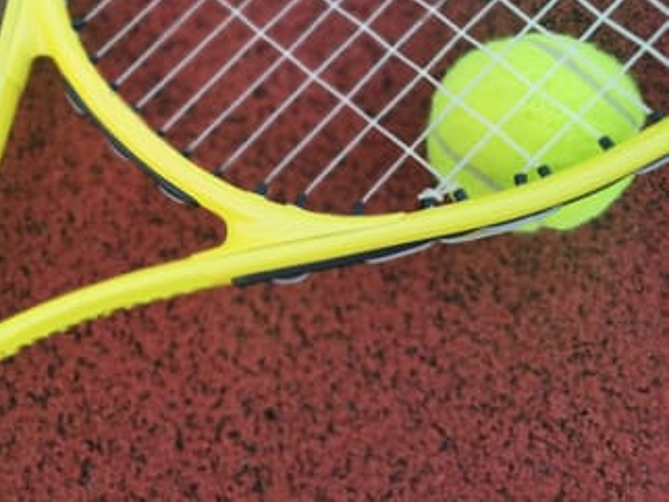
- What distance separates the yellow tennis ball at (530, 119) from the camera?
- approx. 0.480 meters
- Camera-wise, the spot at pixel (582, 254) or the spot at pixel (260, 258), which is closer?
- the spot at pixel (260, 258)
- Compute the depth of the spot at pixel (472, 135) in camera coordinates.
- approx. 0.490 meters
